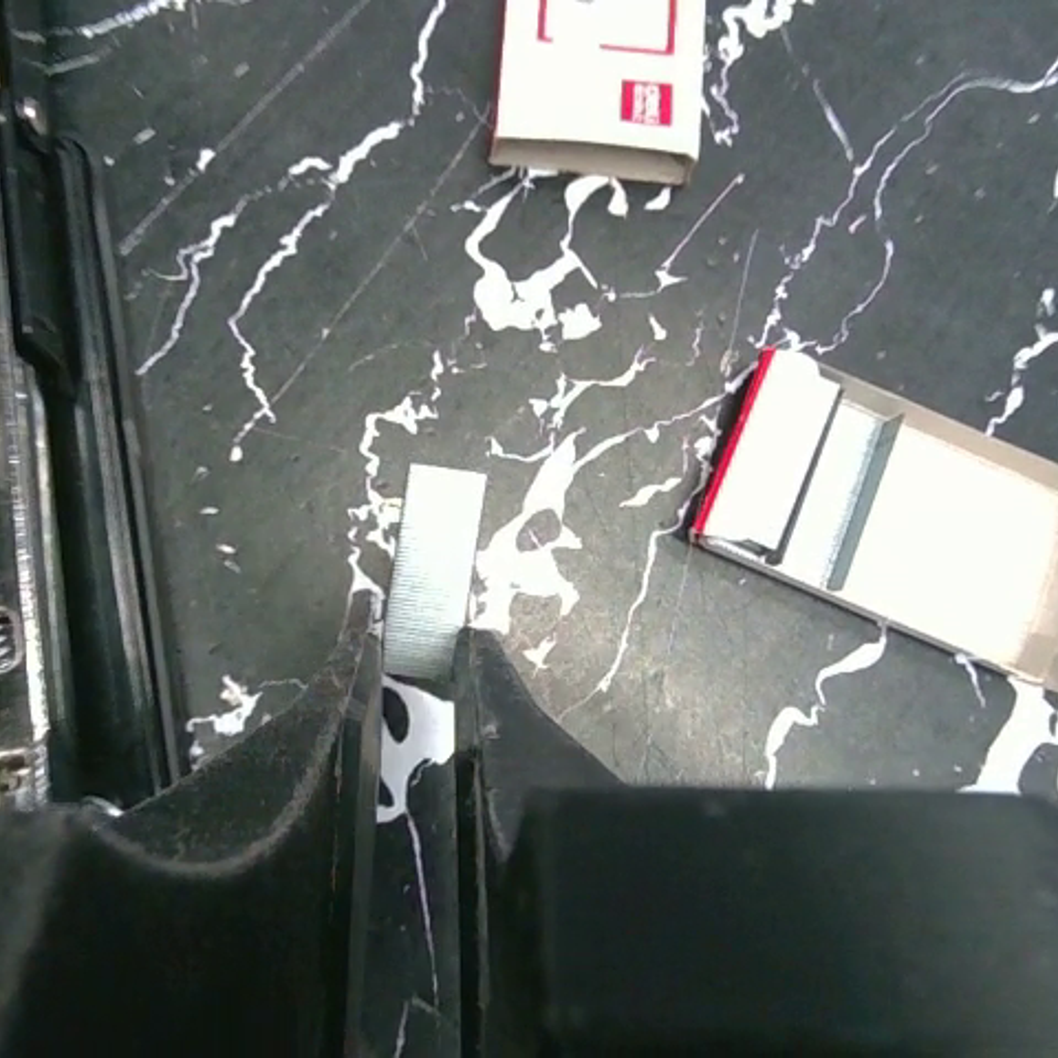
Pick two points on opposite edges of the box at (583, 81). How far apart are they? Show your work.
Actual size ≈ 3.8 cm
Edges: (501, 73), (700, 94)
Size in the image = sqrt((700 - 501)^2 + (94 - 73)^2) = 200 px
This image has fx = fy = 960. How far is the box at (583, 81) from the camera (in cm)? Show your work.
Depth = focal length * actual size / size in the image = 960 * 3.8 / 200 = 18.2 cm
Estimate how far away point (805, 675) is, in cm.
17.9
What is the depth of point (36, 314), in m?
0.15
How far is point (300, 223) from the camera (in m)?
0.18
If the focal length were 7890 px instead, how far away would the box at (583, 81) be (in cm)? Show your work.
Depth = focal length * actual size / size in the image = 7890 * 3.8 / 200 = 149.9 cm
